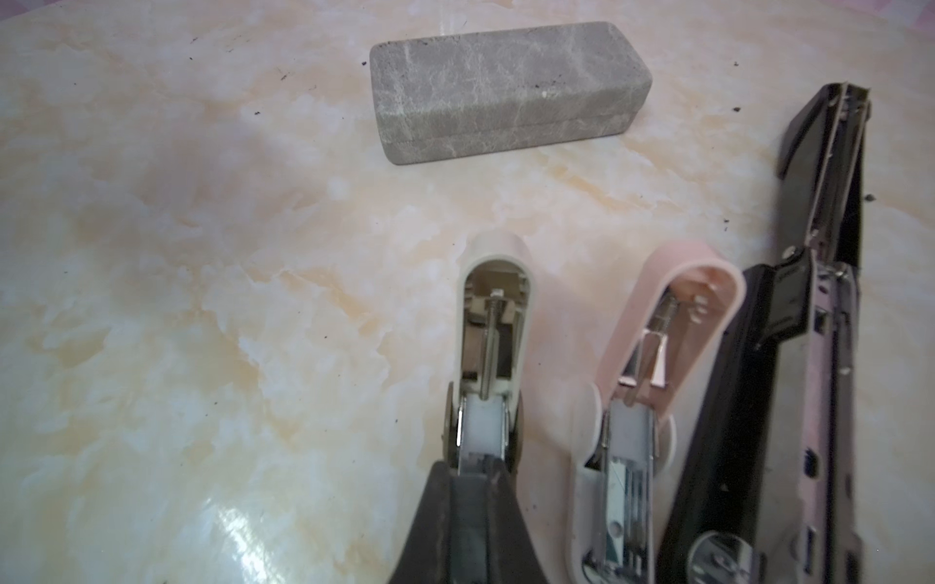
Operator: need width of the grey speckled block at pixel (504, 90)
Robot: 6.8 cm
